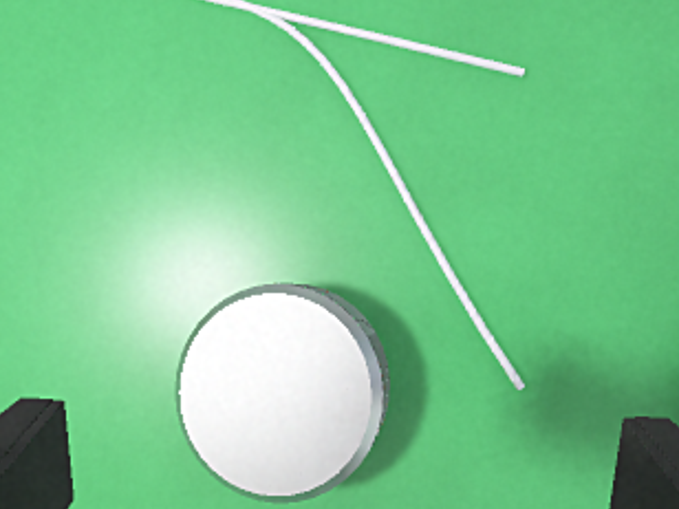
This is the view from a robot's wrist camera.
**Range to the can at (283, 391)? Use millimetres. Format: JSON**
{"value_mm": 247}

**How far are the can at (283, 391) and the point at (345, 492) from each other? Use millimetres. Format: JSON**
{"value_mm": 62}

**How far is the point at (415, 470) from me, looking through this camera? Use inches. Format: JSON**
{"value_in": 10.7}

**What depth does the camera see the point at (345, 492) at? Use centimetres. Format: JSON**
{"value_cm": 27.6}

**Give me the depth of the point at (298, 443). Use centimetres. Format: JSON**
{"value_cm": 24.5}

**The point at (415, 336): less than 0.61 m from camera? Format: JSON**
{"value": true}

